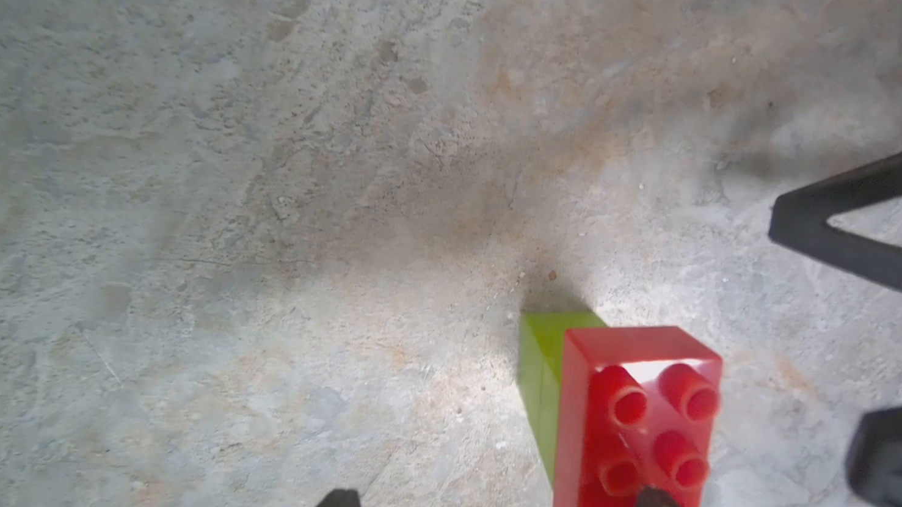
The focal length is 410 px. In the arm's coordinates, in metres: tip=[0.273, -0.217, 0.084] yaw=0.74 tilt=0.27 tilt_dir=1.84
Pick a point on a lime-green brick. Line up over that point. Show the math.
Lime-green brick: at (542, 327)
Spot straight below the gripper: (478, 366)
Gap right in the picture ≈ 0.022 m
Gap up in the picture ≈ 0.018 m
Picture right, in the arm's axes = (cos(yaw), sin(yaw)) = (cos(0.74), sin(0.74)) = (0.738, 0.674)
Picture up, in the arm's axes = (-sin(yaw), cos(yaw)) = (-0.674, 0.738)
Move = gap right × picture right + gap up × picture up = 0.022 × (0.738, 0.674) + 0.018 × (-0.674, 0.738) = (0.004, 0.028) m
Target = tip + move = (0.273, -0.217) + (0.004, 0.028) = (0.277, -0.189) m
Distance to move = √(0.004² + 0.028²) = 0.028 m
Lined up already (within 0.02 m)? 0.028 ≥ 0.02, so no
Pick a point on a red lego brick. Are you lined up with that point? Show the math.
Red lego brick: at (640, 376)
Spot straight below the gripper: (478, 366)
Gap right in the picture ≈ 0.031 m
Gap up in the picture ≈ 0.028 m (as if seen from straight overhead; perspective puts the point's pixel below the landing spot)
Picture right, in the arm's axes = (cos(yaw), sin(yaw)) = (cos(0.74), sin(0.74)) = (0.738, 0.674)
Picture up, in the arm's axes = (-sin(yaw), cos(yaw)) = (-0.674, 0.738)
Move = gap right × picture right + gap up × picture up = 0.031 × (0.738, 0.674) + 0.028 × (-0.674, 0.738) = (0.004, 0.042) m
Target = tip + move = (0.273, -0.217) + (0.004, 0.042) = (0.277, -0.175) m
Distance to move = √(0.004² + 0.042²) = 0.042 m
Lined up (within 0.02 m)? 0.042 ≥ 0.02, so no
